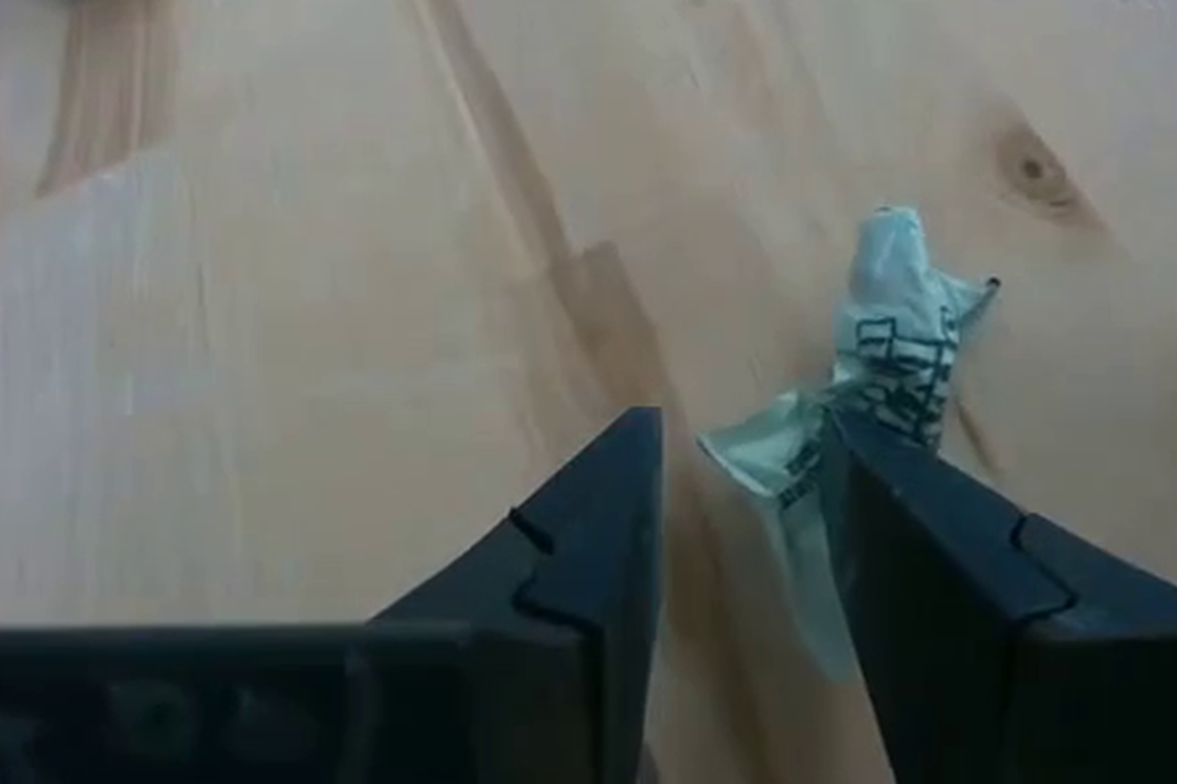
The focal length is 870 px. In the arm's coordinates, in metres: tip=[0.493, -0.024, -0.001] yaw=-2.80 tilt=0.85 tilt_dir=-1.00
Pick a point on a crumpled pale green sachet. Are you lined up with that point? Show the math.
Crumpled pale green sachet: pixel (899, 352)
Spot straight below the gripper: (757, 451)
Offset right in the picture ≈ 0.019 m
Offset up in the picture ≈ 0.009 m
Picture right, in the arm's axes = (cos(yaw), sin(yaw)) = (cos(-2.80), sin(-2.80)) = (-0.942, -0.335)
Picture up, in the arm's axes = (-sin(yaw), cos(yaw)) = (0.335, -0.942)
Move = offset right × picture right + offset up × picture up = 0.019 × (-0.942, -0.335) + 0.009 × (0.335, -0.942) = (-0.015, -0.015) m
Goal = tip + move = (0.493, -0.024) + (-0.015, -0.015) = (0.478, -0.039) m
Distance to move = √((-0.015)² + (-0.015)²) = 0.021 m
Lined up (within 0.02 m)? 0.021 ≥ 0.02, so no
